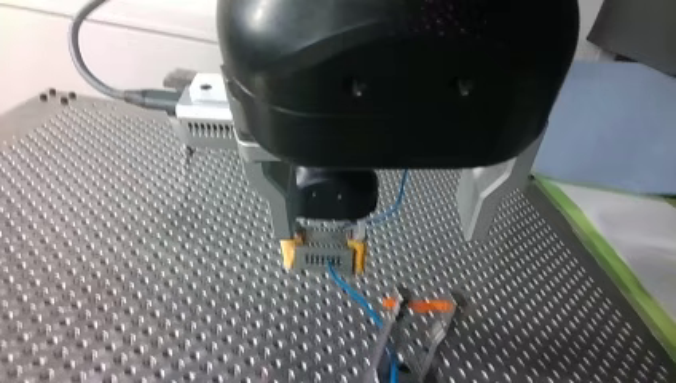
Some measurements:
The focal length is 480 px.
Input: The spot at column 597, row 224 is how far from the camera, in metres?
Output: Maybe 0.732 m.
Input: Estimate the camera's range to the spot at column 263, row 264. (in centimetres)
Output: 47.7 cm from the camera.
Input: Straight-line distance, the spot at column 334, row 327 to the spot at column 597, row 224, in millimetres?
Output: roughly 508 mm
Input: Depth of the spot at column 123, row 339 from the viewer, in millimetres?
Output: Somewhere near 363 mm.
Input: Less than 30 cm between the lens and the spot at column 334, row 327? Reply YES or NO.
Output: NO
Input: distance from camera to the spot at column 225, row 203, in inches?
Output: Roughly 22.3 in from the viewpoint.
